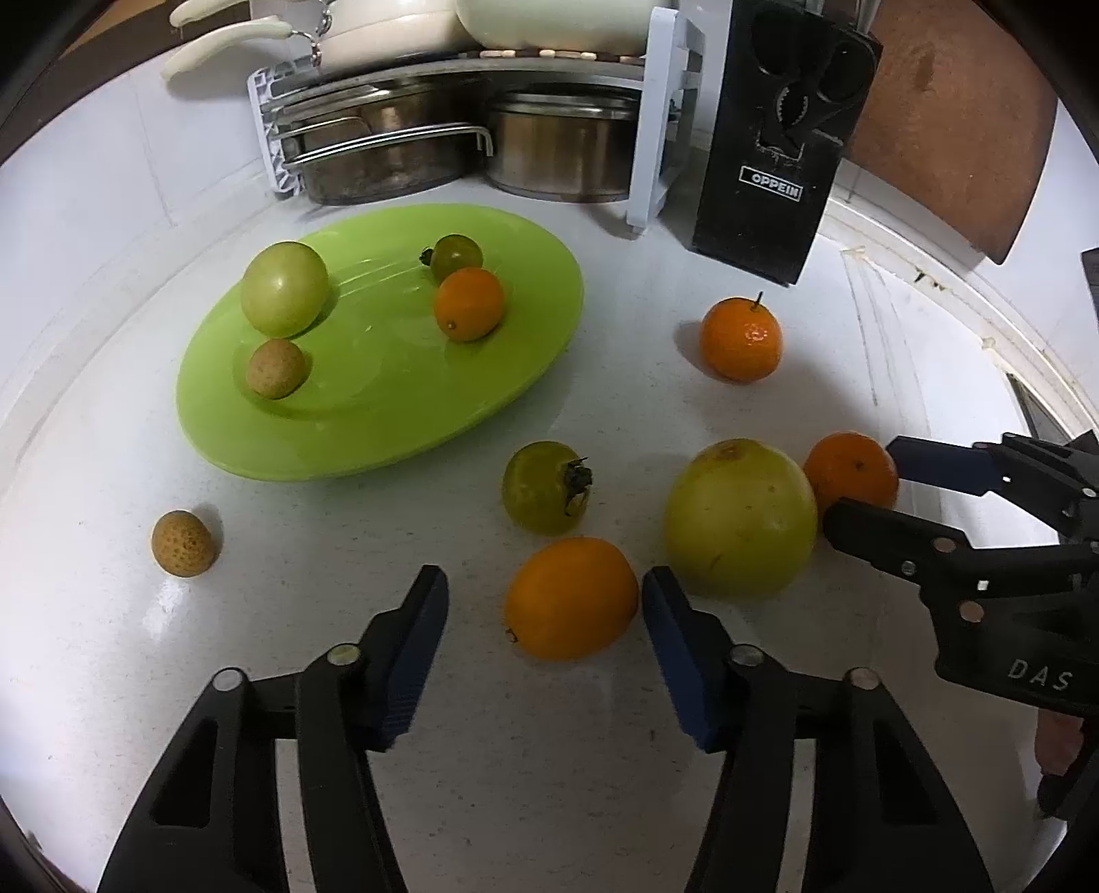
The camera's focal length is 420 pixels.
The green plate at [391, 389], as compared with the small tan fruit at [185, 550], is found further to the right in the image.
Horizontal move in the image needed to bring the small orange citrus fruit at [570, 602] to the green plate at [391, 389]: left.
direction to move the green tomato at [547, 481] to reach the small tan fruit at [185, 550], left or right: left
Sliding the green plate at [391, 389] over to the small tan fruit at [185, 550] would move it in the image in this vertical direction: down.
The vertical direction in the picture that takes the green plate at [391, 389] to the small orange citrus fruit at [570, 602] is down.
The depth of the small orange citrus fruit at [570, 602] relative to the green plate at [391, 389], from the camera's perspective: closer.
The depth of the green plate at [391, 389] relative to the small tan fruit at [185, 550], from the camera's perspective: farther.
